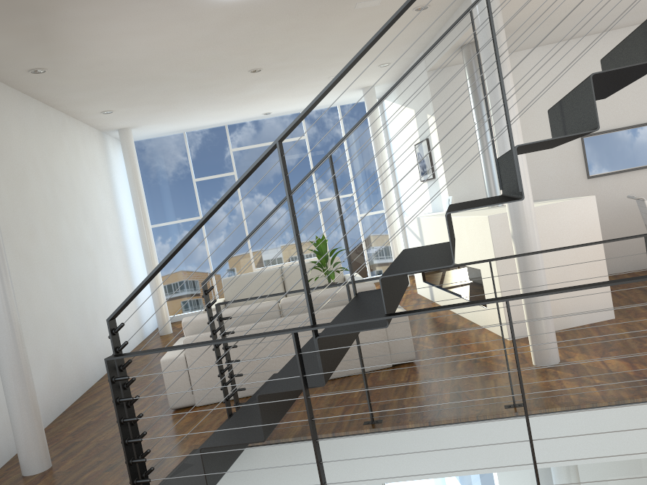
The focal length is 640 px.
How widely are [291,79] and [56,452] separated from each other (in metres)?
4.07

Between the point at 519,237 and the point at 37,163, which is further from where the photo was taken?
the point at 37,163

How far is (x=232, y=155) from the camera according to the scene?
844 centimetres

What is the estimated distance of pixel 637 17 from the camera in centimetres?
543

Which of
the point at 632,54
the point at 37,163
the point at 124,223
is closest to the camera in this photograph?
the point at 632,54

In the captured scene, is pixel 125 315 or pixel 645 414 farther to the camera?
pixel 125 315

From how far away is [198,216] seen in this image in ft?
27.7

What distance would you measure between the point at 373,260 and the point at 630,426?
19.3ft

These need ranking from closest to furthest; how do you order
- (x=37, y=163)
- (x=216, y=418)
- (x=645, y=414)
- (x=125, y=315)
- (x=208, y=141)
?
1. (x=645, y=414)
2. (x=216, y=418)
3. (x=37, y=163)
4. (x=125, y=315)
5. (x=208, y=141)

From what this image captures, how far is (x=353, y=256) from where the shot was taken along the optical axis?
28.3 ft

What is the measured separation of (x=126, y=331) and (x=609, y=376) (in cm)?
495

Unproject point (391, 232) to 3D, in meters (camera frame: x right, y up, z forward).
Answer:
(0.81, 0.12, 7.60)

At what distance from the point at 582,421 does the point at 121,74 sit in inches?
161

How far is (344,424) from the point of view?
10.6 ft

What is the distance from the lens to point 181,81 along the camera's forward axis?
5.61m

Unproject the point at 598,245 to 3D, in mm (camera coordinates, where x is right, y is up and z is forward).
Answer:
(1847, -22, 4270)

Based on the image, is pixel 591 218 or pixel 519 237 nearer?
pixel 519 237

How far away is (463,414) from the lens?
3.04 metres

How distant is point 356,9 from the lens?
4.45 metres

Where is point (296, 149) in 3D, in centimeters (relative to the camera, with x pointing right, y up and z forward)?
(-36, 123, 853)

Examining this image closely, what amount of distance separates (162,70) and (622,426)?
411cm

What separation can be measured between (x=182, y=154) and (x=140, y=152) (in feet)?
1.75

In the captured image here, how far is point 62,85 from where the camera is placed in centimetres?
505
